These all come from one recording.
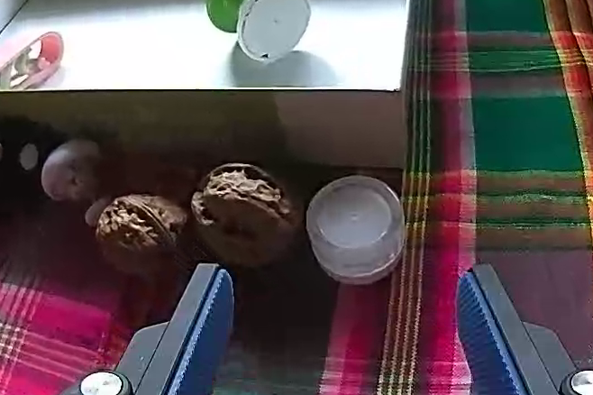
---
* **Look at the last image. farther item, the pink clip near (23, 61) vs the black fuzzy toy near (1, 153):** pink clip
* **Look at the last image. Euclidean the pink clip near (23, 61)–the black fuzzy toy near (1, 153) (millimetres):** 68
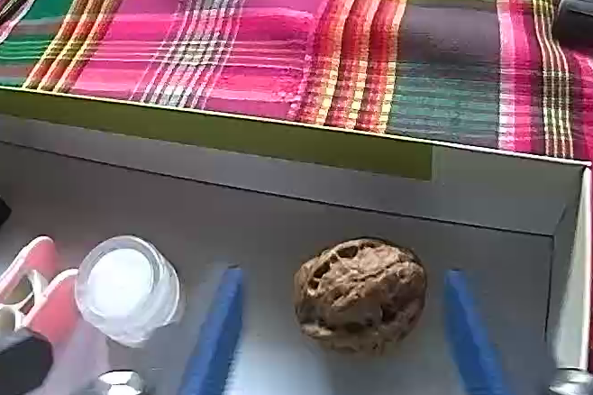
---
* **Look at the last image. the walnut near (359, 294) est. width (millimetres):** 31
